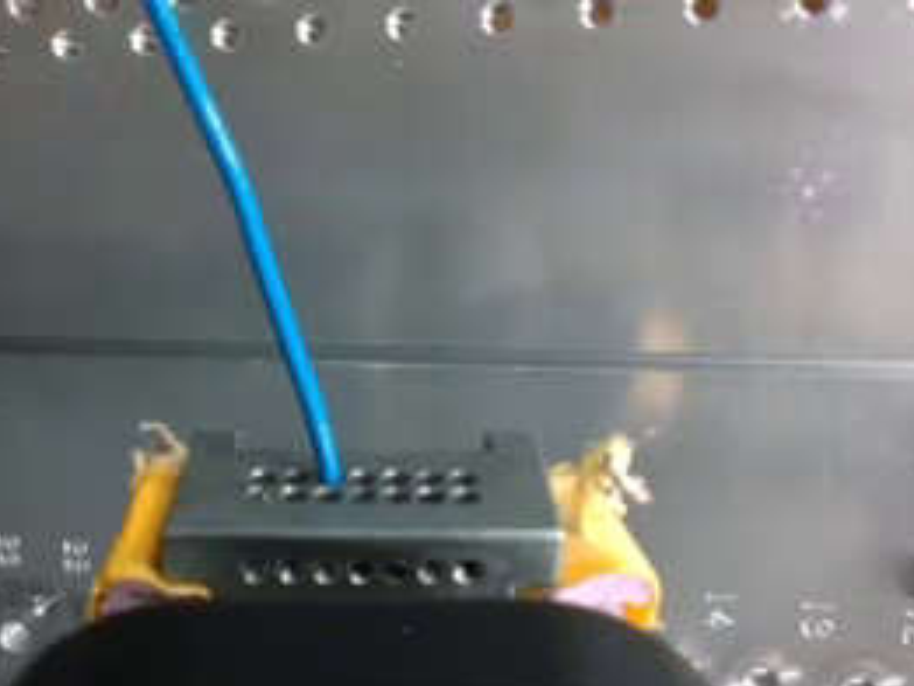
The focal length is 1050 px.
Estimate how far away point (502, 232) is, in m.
0.225
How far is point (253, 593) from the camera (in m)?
0.119
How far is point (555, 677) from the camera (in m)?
0.078
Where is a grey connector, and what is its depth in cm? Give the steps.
Location: (362, 558)
Endpoints: (173, 514), (555, 514)
Apparent span = 555 − 173 = 382 px
True span ≈ 4.3 cm
Depth = focal length × true span ÷ apparent span = 1050 × 4.3 ÷ 382 = 11.8 cm
